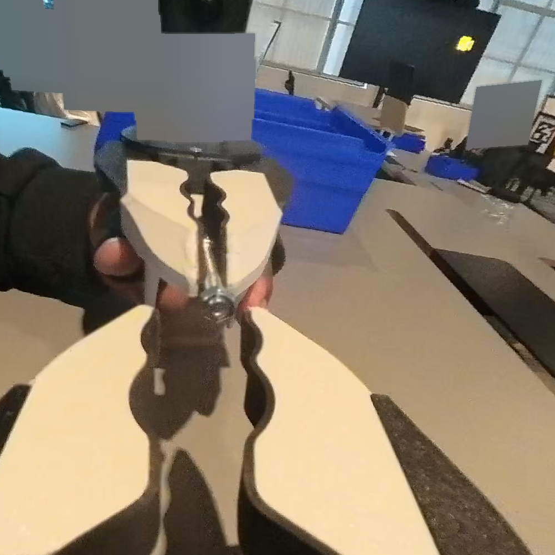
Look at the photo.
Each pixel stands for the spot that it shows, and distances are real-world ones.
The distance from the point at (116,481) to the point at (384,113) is 4138 mm.
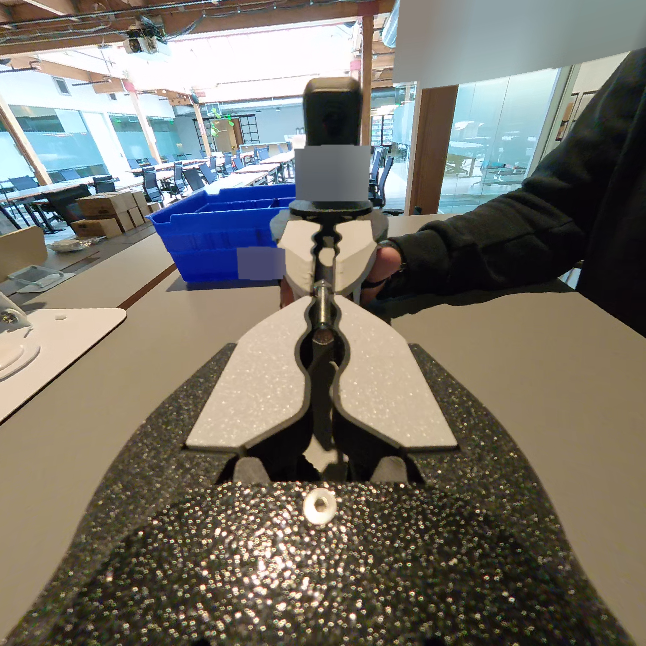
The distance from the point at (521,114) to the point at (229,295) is 3726 mm.
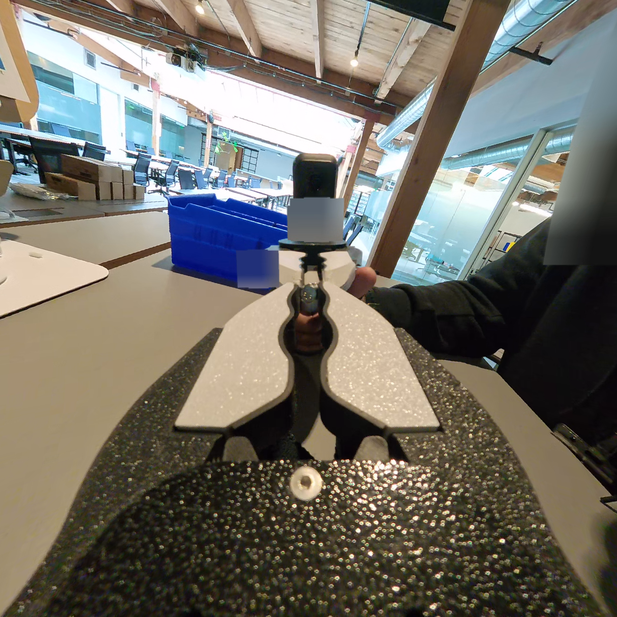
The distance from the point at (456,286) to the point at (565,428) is 212 mm.
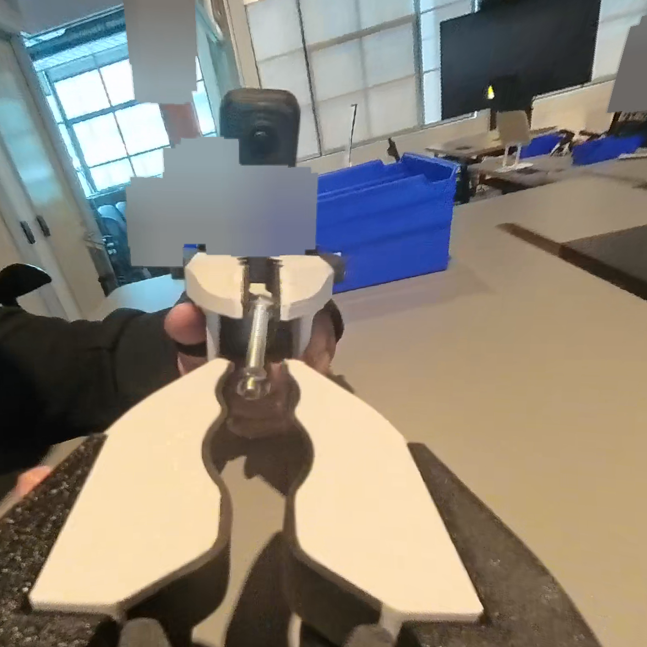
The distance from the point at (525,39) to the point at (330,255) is 5880 mm.
